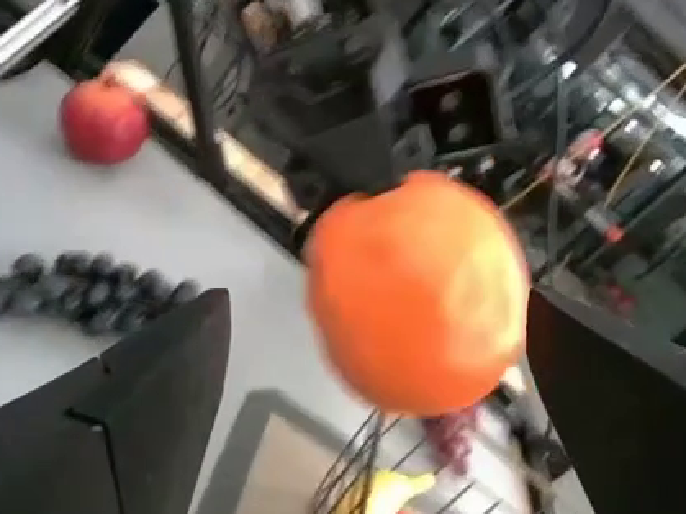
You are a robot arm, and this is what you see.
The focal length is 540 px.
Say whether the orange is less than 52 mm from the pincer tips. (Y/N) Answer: Y
